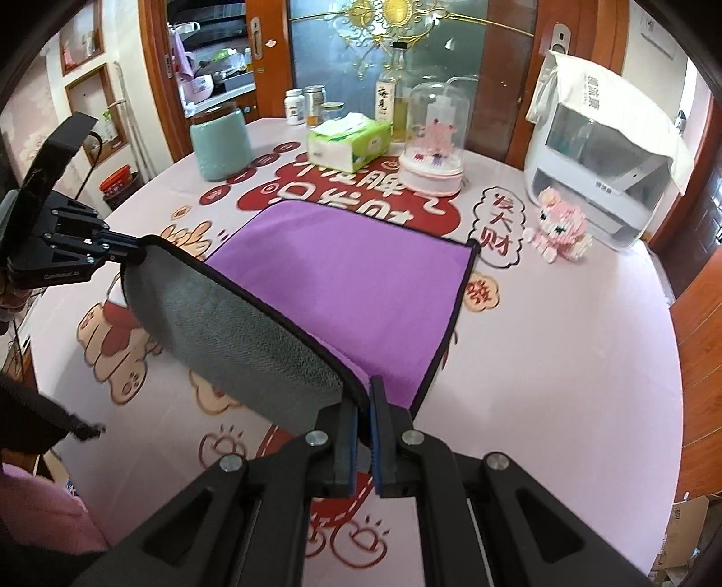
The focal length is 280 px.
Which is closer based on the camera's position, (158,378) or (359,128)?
(158,378)

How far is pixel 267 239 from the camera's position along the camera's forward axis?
31.7 centimetres

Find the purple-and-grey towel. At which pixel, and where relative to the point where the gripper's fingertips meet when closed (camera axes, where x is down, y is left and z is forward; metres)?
[361, 280], offset (-0.067, 0.002, 0.151)

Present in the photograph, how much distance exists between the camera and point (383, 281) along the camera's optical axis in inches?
11.02

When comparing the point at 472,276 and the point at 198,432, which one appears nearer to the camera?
the point at 198,432

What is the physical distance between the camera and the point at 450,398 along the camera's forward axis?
21.6cm

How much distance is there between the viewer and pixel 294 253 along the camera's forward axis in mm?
302

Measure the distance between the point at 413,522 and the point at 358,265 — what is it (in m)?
0.248

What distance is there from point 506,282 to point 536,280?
50 millimetres

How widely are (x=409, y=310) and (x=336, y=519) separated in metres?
0.194

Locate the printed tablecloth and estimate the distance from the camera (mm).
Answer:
(564, 339), 245 mm

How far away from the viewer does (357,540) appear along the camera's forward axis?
15.1 centimetres

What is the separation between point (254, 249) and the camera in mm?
308

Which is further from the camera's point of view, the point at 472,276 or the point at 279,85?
the point at 279,85

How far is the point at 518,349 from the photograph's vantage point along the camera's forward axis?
0.789ft

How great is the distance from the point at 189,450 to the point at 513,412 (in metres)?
0.287

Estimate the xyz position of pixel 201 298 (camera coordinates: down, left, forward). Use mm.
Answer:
(-9, 113, 170)

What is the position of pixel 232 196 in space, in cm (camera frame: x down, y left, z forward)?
(-18.9, 21.4, 39.3)

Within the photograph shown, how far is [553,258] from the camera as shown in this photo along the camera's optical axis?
0.992ft
